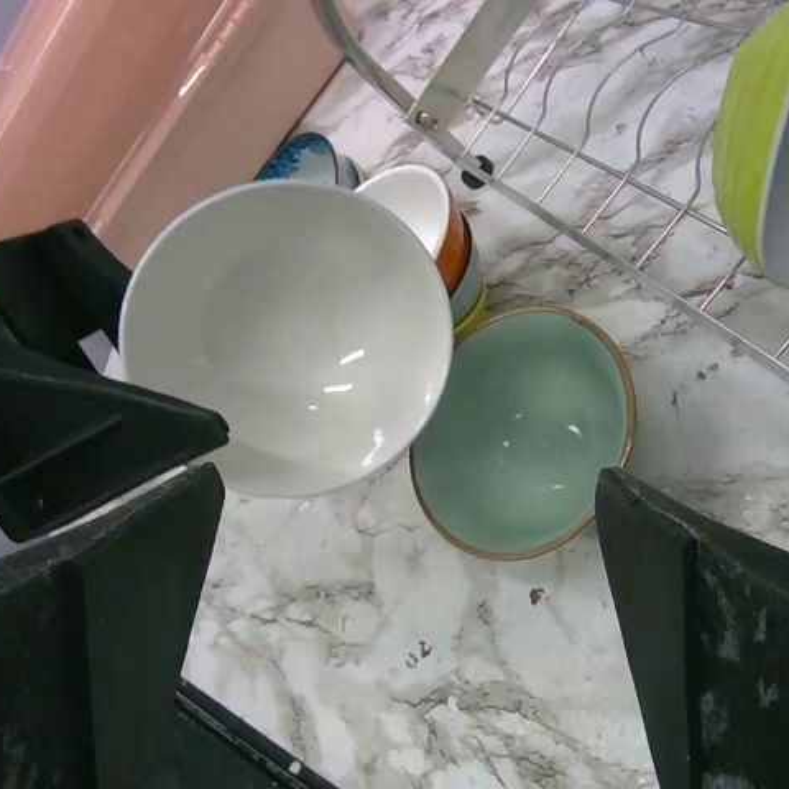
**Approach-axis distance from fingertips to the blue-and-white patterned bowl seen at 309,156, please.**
13.9 inches.

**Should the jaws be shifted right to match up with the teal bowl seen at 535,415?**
Yes.

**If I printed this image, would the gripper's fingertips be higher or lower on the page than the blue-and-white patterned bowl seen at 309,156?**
Lower.

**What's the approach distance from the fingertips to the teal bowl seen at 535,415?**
5.4 inches.

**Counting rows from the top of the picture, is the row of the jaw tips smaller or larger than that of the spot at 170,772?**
Smaller.

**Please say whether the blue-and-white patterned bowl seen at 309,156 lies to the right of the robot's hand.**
No.

